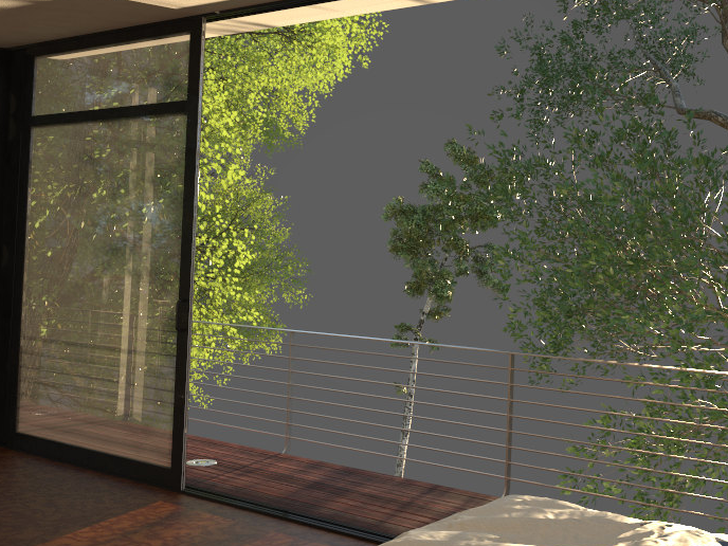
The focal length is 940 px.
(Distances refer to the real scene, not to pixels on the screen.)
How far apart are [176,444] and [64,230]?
62.0 inches

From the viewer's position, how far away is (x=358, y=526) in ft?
14.5

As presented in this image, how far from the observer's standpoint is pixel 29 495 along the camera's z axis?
198 inches

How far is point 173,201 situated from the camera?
5.17 m

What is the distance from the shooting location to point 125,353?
5417 mm

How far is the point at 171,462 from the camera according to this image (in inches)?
202

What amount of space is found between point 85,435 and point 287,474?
46.3 inches

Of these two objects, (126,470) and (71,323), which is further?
(71,323)

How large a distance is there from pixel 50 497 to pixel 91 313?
43.5 inches

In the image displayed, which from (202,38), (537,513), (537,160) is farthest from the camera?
(537,160)

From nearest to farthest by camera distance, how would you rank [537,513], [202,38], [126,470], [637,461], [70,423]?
[537,513], [202,38], [126,470], [70,423], [637,461]

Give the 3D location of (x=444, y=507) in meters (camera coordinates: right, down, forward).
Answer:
(0.41, 1.18, 4.75)

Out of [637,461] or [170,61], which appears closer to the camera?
[170,61]

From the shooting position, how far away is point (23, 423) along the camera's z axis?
6.07m

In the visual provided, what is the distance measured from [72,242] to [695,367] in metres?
4.47

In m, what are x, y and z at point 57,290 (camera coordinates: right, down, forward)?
(-1.79, 0.10, 5.86)

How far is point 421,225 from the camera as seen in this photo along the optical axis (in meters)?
23.3

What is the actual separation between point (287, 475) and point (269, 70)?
24.0 ft

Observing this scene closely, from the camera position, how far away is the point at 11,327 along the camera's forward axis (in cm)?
624

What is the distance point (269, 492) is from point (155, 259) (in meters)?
1.38

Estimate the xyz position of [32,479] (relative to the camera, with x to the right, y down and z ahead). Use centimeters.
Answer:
(-174, 110, 535)

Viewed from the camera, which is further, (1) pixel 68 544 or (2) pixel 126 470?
(2) pixel 126 470

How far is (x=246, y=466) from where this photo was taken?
5667 millimetres
